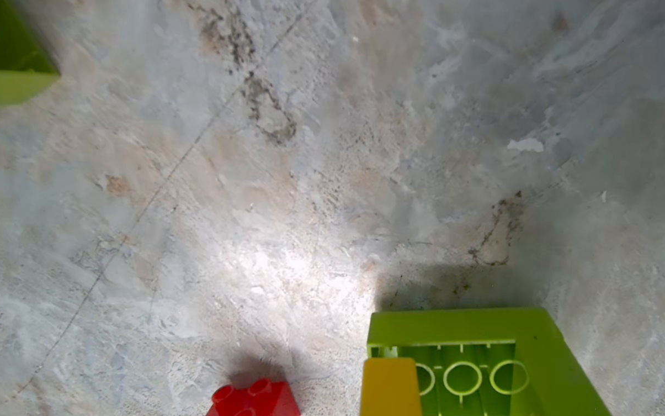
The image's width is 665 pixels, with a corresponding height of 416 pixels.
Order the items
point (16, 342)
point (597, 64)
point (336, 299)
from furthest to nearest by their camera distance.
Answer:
point (16, 342) > point (336, 299) > point (597, 64)

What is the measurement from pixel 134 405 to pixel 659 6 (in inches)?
9.44

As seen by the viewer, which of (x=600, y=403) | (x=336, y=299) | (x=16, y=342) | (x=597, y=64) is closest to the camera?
(x=600, y=403)

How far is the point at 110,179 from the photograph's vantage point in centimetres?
14.4

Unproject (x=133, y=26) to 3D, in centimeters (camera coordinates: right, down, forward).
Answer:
(-5.9, -5.0, 12.9)

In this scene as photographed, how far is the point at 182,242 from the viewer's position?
0.146m

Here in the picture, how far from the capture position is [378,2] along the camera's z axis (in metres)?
0.115

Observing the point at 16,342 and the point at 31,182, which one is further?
the point at 16,342

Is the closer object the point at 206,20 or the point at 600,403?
the point at 600,403

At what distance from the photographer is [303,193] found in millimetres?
134

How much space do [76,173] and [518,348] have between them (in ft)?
0.524

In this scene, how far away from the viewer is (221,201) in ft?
0.457

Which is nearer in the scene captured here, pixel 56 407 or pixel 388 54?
pixel 388 54

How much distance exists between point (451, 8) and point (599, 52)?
0.047 metres

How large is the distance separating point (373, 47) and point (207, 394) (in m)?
0.146

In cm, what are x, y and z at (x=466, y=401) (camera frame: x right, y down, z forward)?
(4.4, 6.0, 11.2)

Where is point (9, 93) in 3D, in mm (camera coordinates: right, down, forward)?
(-96, -31, 132)

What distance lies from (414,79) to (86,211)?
12.4 cm

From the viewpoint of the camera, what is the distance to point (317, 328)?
0.483 ft

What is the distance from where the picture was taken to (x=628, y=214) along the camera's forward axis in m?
0.118

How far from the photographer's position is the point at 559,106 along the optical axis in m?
0.114

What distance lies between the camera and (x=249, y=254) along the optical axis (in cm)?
14.3

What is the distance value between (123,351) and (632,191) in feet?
0.673
